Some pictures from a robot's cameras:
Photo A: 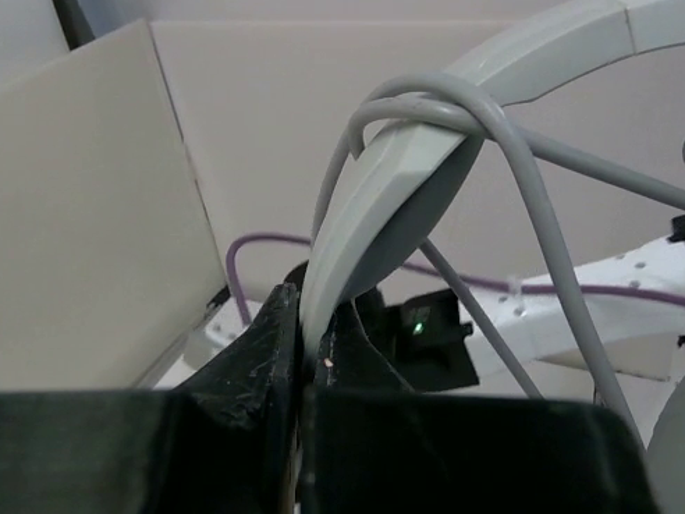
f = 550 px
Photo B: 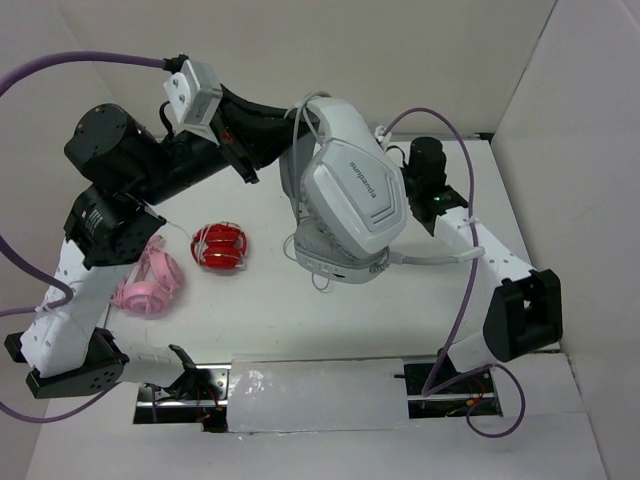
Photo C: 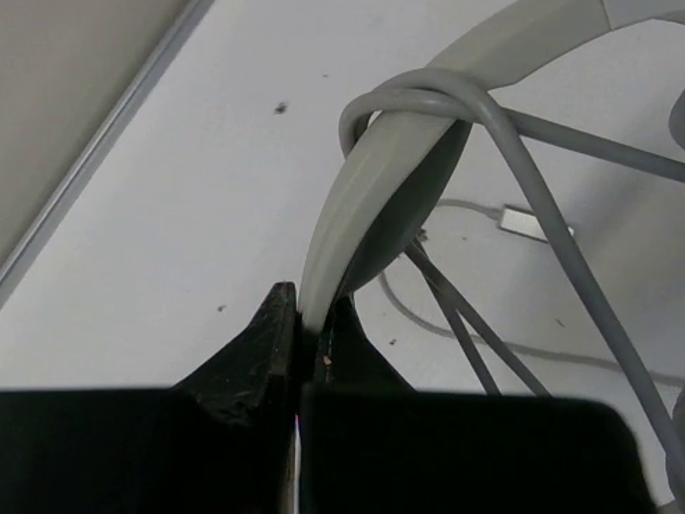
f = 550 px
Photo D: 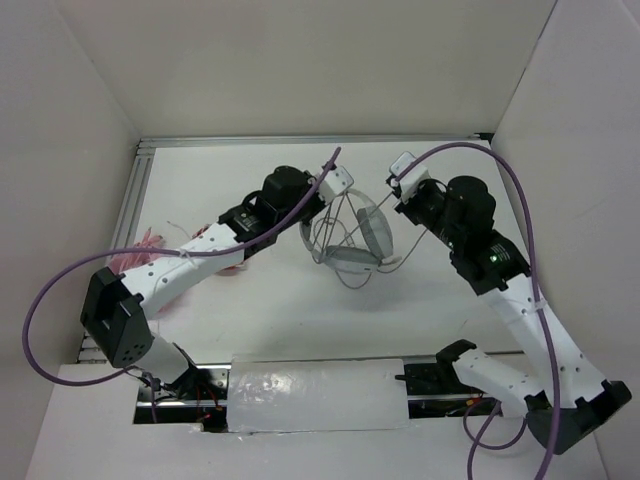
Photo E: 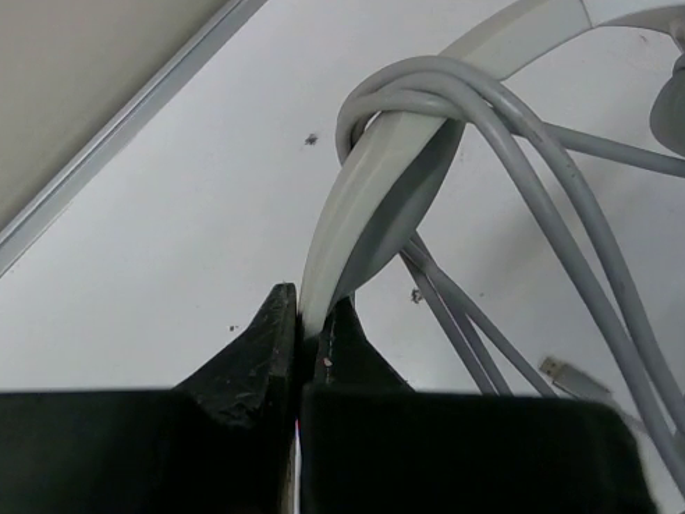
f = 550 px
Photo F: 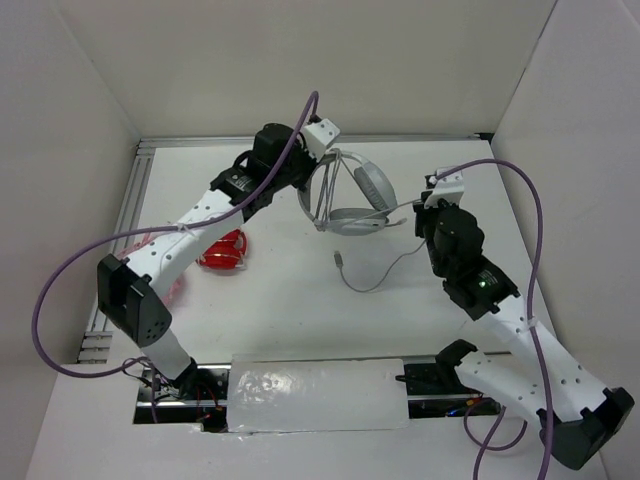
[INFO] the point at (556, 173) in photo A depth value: 72.7 cm
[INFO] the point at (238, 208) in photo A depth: 101.9 cm
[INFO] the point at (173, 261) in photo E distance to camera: 48.5 cm
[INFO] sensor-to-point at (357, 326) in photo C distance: 11.4 cm
